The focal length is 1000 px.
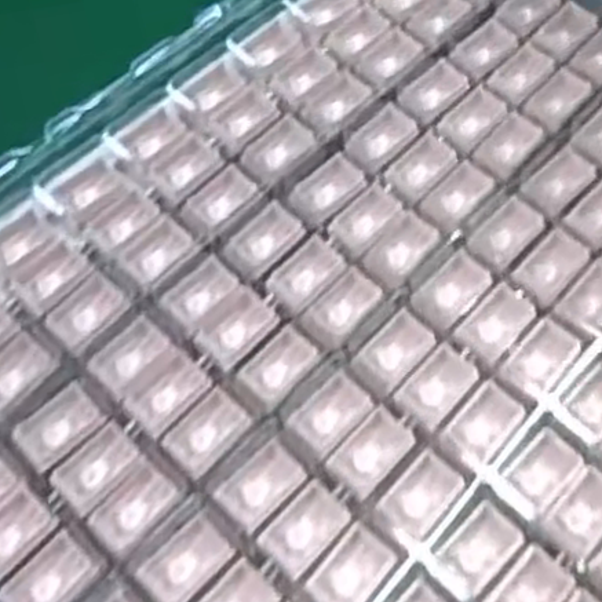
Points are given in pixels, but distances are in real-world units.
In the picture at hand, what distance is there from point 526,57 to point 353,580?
28.7 centimetres

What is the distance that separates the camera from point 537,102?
0.52 meters

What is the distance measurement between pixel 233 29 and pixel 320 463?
0.23 metres

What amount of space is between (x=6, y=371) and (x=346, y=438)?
151 millimetres

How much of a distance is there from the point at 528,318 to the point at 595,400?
0.04 meters

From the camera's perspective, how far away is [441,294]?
1.547ft

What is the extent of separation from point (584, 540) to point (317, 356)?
13.1 cm

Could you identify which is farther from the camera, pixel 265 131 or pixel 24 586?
pixel 265 131

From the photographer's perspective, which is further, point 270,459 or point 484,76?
point 484,76

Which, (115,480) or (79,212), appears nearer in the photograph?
(115,480)

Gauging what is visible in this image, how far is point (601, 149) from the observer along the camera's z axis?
0.51 m

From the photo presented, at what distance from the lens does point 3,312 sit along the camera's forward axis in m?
0.45

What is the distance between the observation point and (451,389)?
0.45m

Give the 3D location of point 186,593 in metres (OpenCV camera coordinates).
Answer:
(-0.045, 0.112, 0.408)

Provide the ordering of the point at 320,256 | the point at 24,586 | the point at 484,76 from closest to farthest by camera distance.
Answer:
the point at 24,586 < the point at 320,256 < the point at 484,76

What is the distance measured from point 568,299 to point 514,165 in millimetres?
75

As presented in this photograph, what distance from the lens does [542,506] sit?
0.43 m

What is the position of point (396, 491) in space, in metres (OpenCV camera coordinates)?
(0.039, 0.077, 0.427)

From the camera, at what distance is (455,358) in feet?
1.49

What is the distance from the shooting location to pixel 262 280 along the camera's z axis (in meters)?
0.47

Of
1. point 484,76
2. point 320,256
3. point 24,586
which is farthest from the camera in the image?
point 484,76

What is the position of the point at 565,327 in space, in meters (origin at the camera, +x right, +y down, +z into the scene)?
(0.119, 0.011, 0.463)

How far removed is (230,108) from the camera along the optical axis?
509 mm
